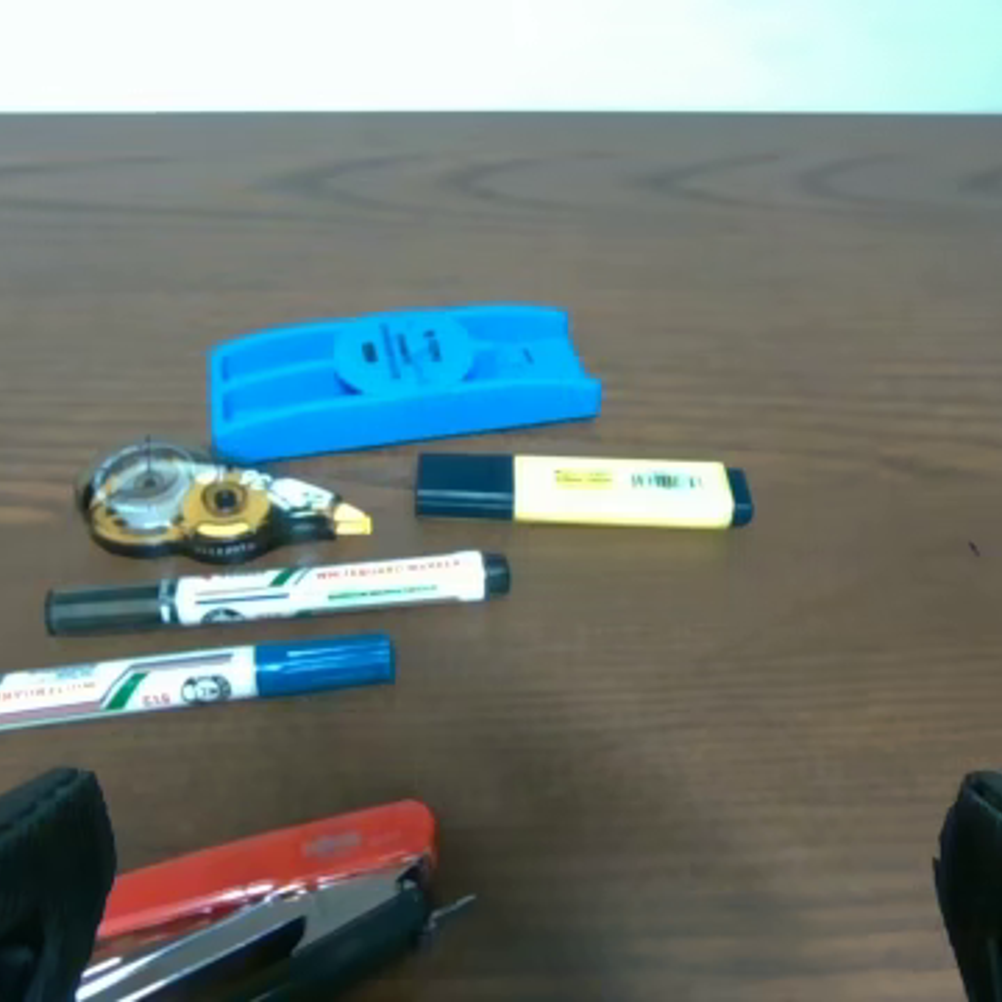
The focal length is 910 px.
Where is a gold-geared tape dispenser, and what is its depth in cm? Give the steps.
Position in the image: (168, 502)
Edges: (79, 492), (367, 518)
Apparent size = √((367 − 79)² + (518 − 492)²) = 289 px
True size ≈ 9.9 cm
Depth = focal length × true size ÷ apparent size = 910 × 9.9 ÷ 289 = 31.2 cm
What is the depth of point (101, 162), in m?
0.501
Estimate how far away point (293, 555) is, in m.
0.300
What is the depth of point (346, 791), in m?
0.242
